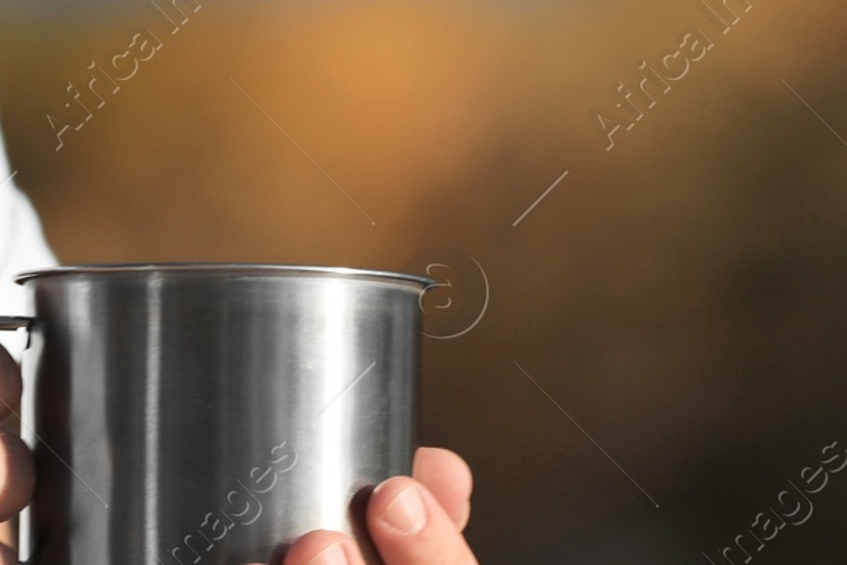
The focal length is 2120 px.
Query: Estimate the distance from the camera to the metal mug near (200, 432). Spell it out.
Result: forty-three centimetres
